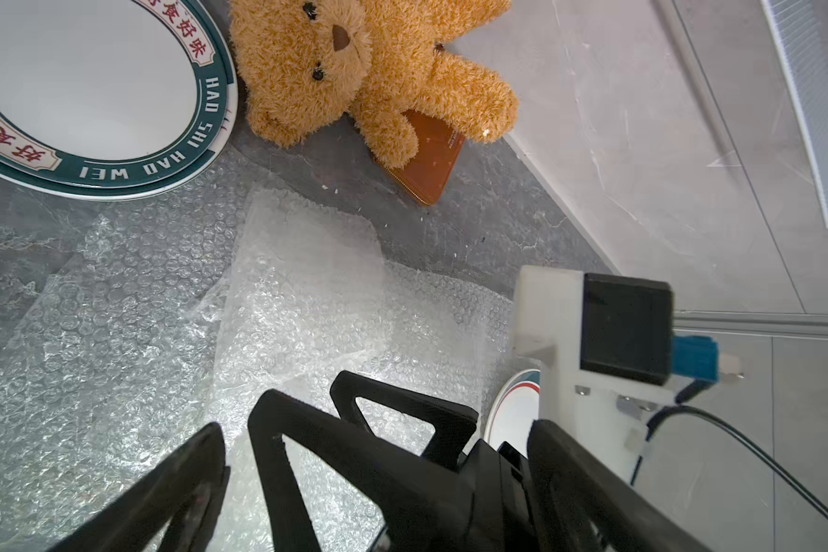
Measured from the fingertips, the plate at pixel 87,96 is 31.3 cm away.
Measured from the fingertips, the brown teddy bear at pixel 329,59 is 27.8 cm away.
Measured from the fingertips, the bubble wrap at pixel 326,309 is 24.4 cm away.
